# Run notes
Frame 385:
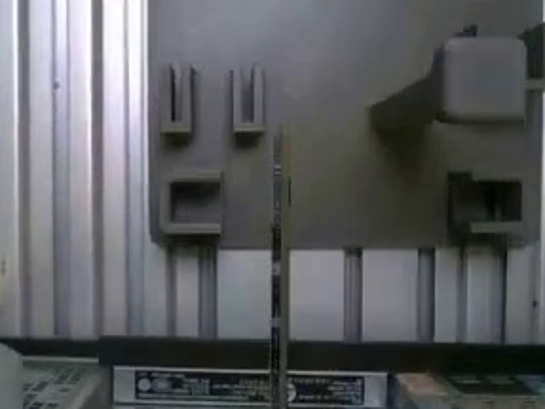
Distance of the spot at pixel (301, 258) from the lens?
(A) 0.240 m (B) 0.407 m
(B)
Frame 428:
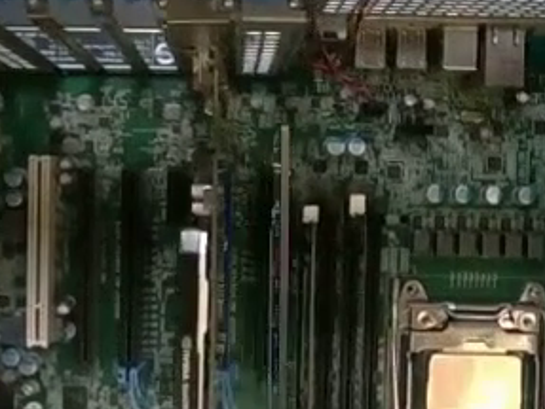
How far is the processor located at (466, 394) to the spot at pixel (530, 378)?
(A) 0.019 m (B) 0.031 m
(B)
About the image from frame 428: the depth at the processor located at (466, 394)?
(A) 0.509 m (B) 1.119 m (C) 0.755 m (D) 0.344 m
(D)
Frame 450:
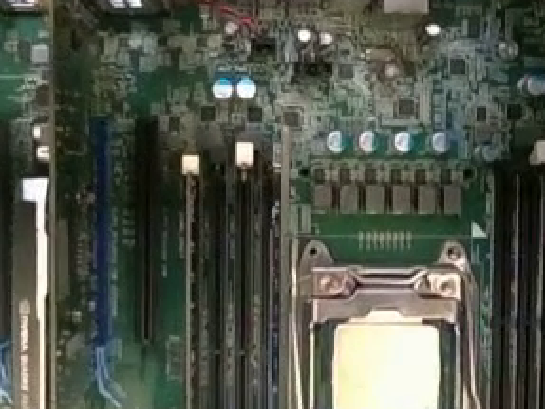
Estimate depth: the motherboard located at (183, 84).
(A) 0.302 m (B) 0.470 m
(A)
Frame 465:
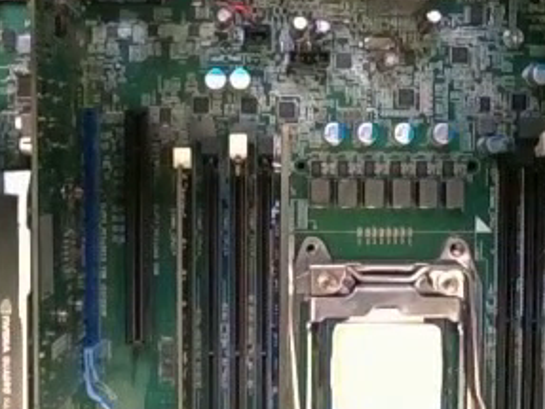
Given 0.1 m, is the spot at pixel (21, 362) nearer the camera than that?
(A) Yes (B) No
(B)
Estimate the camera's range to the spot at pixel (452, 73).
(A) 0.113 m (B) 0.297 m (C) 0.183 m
(B)
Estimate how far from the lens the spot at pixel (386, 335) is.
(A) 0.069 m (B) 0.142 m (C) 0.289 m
(C)
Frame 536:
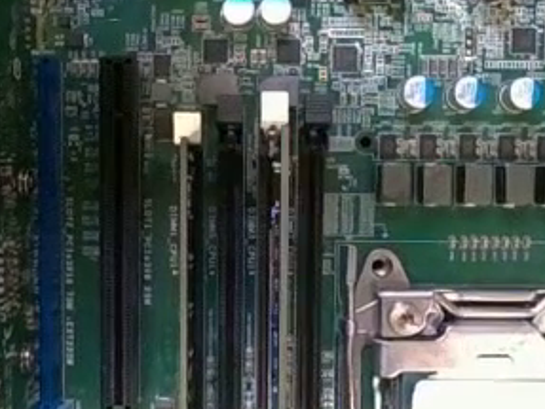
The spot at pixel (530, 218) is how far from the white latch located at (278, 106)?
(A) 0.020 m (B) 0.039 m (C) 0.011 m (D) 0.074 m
(D)
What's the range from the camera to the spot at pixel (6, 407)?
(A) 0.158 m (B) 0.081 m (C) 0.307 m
(A)
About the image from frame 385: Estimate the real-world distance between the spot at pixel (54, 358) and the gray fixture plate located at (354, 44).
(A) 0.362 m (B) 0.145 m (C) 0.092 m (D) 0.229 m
(D)
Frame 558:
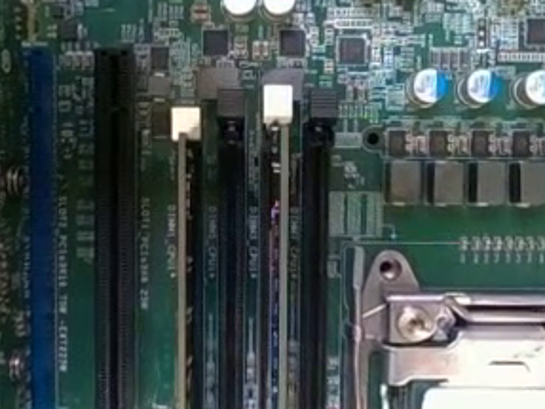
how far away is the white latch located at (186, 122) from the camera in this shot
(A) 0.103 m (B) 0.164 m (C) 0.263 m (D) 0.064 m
(B)
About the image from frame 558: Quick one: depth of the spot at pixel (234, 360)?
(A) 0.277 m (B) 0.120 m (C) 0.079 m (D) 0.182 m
(D)
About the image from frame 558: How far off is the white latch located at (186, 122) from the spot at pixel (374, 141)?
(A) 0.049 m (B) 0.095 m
(A)
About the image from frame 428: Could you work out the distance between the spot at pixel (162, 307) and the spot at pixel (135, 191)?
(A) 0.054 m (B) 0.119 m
(A)
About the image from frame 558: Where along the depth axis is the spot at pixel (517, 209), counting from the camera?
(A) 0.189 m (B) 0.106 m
(A)
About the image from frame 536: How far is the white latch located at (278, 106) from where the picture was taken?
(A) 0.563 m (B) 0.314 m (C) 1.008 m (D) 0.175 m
(D)
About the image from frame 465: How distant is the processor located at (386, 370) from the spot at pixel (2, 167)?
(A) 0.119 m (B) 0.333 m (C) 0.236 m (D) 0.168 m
(D)
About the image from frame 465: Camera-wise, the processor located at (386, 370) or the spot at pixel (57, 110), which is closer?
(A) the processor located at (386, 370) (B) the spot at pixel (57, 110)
(B)
